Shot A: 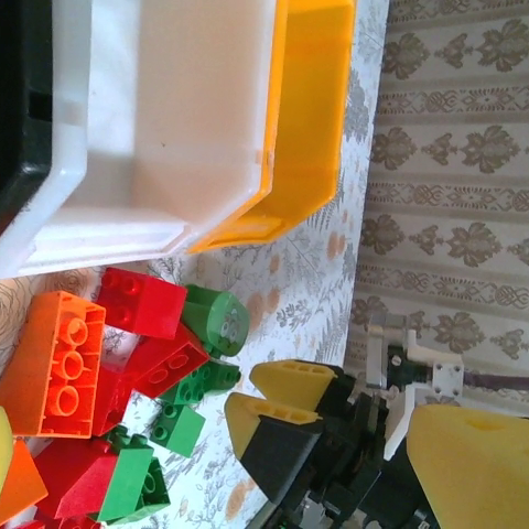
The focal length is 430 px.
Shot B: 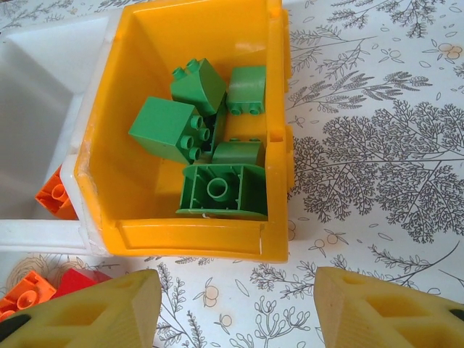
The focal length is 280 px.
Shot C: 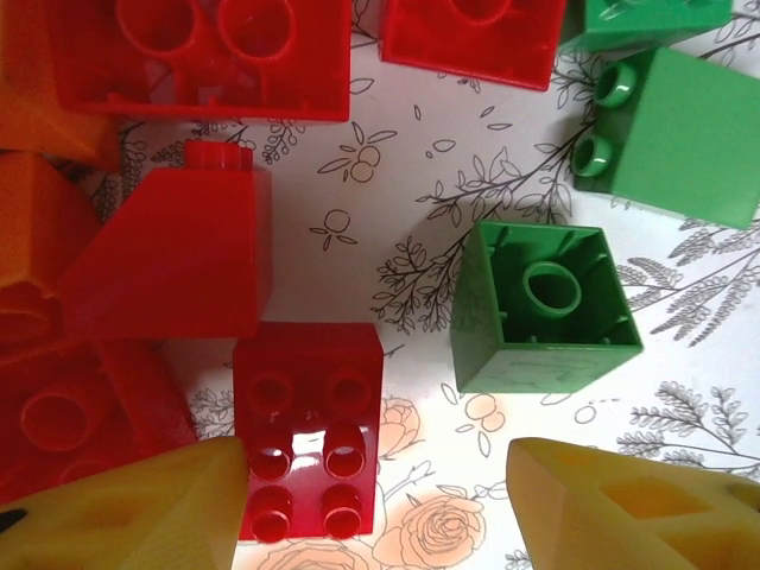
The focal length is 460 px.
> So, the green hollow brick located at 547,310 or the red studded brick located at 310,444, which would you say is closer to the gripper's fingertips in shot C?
red studded brick
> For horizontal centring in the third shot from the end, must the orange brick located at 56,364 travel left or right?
right
